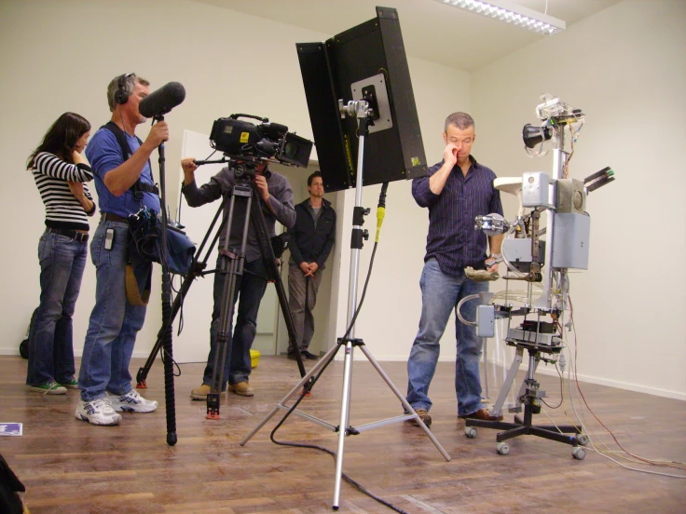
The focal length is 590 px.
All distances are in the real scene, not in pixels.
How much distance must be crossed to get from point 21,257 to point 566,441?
3.88 meters

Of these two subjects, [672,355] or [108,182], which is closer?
[108,182]

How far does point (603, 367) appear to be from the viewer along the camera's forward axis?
4.58m

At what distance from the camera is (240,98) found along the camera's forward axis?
16.6 feet

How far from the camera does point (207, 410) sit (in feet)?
8.04

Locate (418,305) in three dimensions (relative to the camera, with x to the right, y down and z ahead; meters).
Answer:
(0.75, 0.49, 5.86)

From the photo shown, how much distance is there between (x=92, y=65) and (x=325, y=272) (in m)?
2.70

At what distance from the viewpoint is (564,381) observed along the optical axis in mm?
4306

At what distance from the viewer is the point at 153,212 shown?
2269 mm

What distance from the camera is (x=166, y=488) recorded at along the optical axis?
5.21ft

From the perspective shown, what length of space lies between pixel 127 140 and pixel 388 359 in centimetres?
380

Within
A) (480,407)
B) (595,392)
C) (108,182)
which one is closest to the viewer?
(108,182)

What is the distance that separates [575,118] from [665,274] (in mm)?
2408

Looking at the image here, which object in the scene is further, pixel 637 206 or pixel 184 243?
pixel 637 206

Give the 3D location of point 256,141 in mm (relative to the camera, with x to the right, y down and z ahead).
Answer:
(-387, -521, 2631)

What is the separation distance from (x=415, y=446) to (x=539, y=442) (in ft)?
1.90

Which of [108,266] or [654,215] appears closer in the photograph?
[108,266]

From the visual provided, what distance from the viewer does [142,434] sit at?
2136 millimetres

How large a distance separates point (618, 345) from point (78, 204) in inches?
153

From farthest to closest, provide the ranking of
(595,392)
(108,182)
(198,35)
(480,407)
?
(198,35), (595,392), (480,407), (108,182)

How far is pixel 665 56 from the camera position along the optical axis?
14.2 ft

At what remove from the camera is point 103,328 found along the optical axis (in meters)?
2.24

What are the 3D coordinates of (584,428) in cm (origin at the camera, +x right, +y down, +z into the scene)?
(115, 82, 278)
